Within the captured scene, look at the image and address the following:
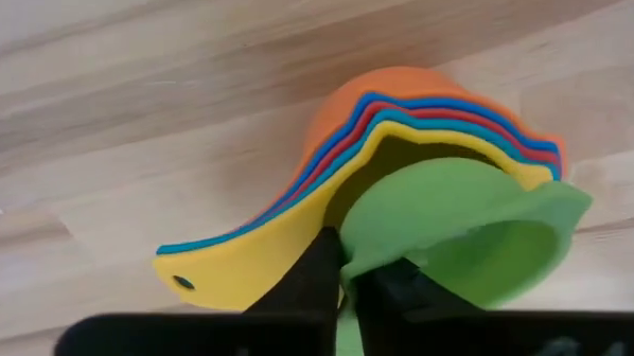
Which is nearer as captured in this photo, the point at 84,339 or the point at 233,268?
the point at 84,339

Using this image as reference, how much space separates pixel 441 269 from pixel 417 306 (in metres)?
0.05

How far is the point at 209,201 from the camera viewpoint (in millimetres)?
181

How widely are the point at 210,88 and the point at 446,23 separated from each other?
0.331 feet

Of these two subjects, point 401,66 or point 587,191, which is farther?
point 587,191

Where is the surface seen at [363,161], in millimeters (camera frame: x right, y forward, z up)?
(13, 99, 5)

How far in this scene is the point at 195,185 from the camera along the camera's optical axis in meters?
0.18

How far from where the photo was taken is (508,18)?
0.14m

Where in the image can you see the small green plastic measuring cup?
[459,237]

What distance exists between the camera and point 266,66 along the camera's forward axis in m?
0.14

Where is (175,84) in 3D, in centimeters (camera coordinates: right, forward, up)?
(-6.2, 14.8, 4.1)

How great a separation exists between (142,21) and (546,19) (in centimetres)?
15.9

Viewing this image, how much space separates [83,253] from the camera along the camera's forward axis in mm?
201

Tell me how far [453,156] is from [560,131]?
0.10 m

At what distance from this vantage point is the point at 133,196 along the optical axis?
179 mm

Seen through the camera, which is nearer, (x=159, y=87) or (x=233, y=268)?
(x=233, y=268)

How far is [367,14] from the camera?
0.13 m

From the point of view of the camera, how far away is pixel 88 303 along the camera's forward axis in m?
0.23
